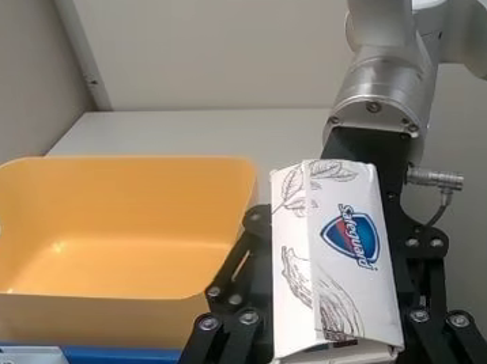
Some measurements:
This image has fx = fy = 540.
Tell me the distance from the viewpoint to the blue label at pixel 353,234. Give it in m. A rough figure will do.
0.16 m
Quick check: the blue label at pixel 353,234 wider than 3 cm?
nope
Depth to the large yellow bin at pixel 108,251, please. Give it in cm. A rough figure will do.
56 cm
